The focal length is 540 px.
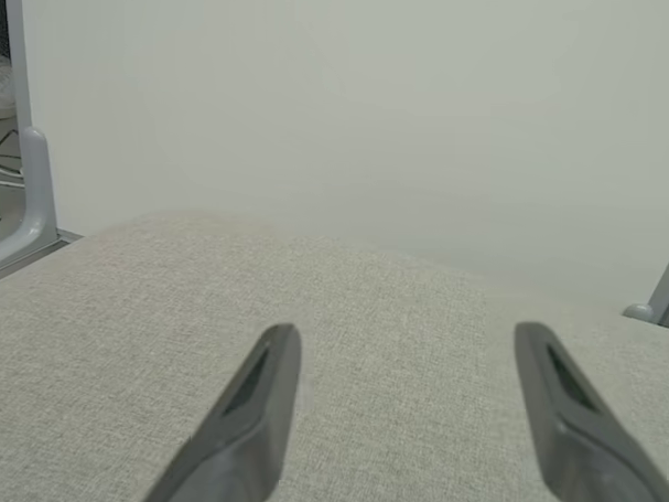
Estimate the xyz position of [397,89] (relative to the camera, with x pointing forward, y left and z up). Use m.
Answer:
(0.687, -0.079, 0.203)

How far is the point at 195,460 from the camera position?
7.8 cm

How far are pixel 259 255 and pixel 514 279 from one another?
449 millimetres

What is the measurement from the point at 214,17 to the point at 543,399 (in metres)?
0.739

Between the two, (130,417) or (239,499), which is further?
(130,417)

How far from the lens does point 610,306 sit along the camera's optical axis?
2.337ft

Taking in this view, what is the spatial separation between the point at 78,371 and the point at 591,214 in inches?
23.91

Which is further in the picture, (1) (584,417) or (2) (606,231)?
(2) (606,231)

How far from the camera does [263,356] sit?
98 mm

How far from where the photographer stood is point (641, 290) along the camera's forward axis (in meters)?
0.688

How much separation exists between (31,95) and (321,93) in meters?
0.443

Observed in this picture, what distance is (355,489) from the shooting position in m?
0.226

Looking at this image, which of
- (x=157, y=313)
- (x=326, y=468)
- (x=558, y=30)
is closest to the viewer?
(x=326, y=468)

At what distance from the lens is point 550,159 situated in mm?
659

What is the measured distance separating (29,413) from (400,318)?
202 mm

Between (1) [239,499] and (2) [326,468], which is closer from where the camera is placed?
(1) [239,499]

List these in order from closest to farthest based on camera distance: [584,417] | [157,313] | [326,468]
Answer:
[584,417], [326,468], [157,313]

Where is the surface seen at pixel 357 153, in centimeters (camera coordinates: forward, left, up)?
(73.9, -3.2, 13.0)

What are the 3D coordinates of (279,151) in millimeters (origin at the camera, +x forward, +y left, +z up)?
(775, 74, 137)

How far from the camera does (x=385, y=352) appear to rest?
0.314 meters

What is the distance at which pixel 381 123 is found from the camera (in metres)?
0.710

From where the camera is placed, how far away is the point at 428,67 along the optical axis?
2.173 feet

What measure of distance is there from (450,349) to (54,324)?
0.221 meters
